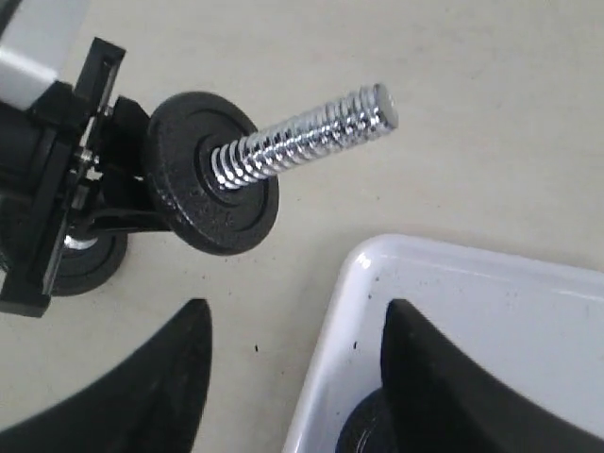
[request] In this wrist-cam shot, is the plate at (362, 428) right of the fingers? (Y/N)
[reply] Y
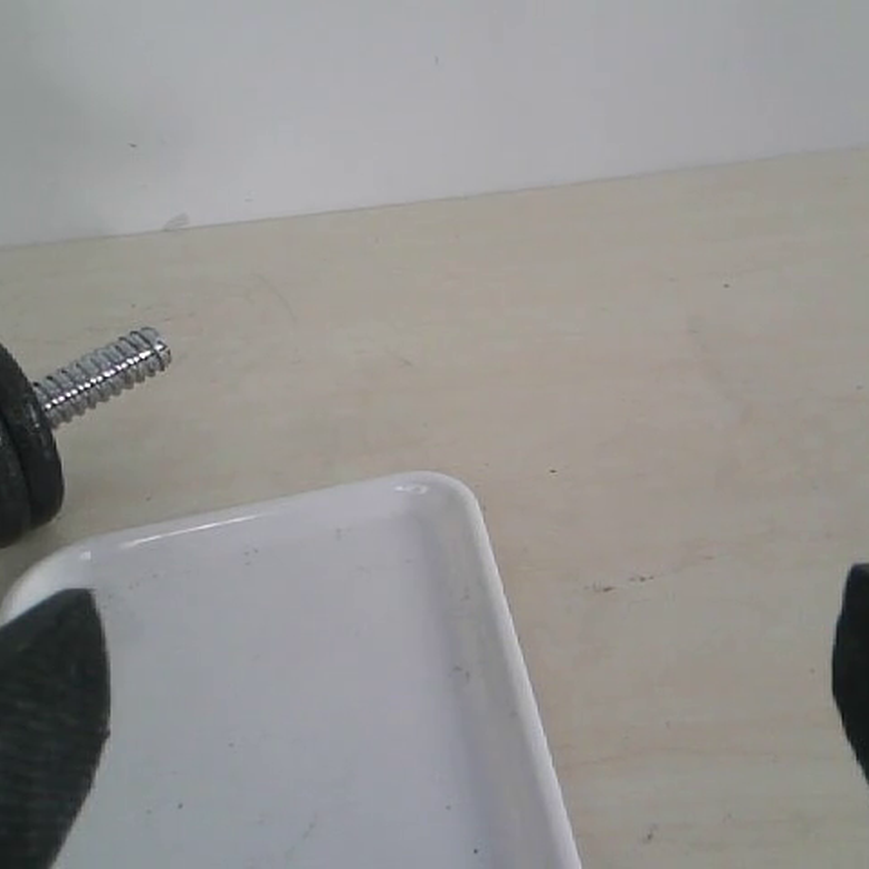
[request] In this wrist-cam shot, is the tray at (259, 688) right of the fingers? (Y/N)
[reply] N
